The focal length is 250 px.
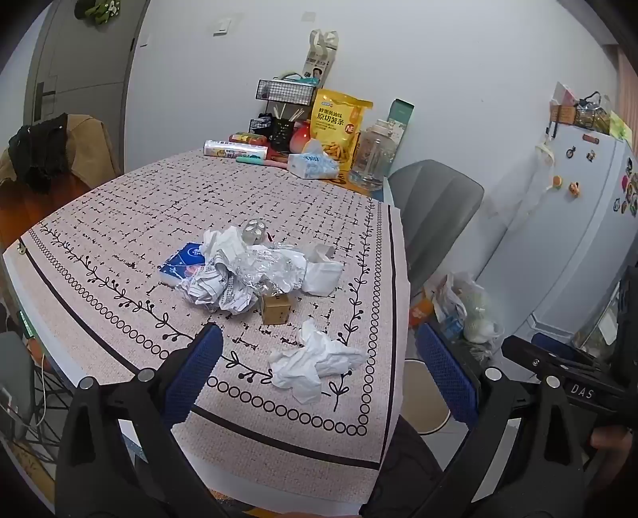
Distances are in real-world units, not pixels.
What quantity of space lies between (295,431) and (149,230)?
345 millimetres

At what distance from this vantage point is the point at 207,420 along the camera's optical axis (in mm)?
151

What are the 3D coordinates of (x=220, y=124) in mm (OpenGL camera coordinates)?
(-540, 721, -1134)

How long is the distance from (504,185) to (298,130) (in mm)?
1007

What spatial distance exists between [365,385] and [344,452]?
0.076 meters

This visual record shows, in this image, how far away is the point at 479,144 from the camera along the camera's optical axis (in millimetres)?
890

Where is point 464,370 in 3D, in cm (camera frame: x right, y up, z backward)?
(5.2, -4.1, -7.0)

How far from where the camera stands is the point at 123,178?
0.434 meters

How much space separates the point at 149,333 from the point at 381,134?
744mm

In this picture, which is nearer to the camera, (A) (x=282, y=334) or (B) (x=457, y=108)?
(A) (x=282, y=334)

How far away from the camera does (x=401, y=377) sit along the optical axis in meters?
0.243

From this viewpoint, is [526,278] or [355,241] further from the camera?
[526,278]

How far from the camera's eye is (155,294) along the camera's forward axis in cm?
23.4

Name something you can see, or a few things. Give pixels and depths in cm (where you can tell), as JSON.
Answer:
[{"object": "white paper bag", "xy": [324, 273], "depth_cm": 29.7}, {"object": "white fridge", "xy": [578, 223]}, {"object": "snack bag", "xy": [339, 128], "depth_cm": 77.1}, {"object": "patterned cloth", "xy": [120, 223], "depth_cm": 30.9}, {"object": "loose white tissue", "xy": [315, 365], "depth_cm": 18.5}, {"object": "blue tissue pack", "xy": [182, 265], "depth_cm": 25.8}]

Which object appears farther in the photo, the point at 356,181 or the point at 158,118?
the point at 158,118

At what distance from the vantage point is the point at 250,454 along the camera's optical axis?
139 millimetres

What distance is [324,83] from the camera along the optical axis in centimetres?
93.5

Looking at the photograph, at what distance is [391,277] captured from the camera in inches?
15.34
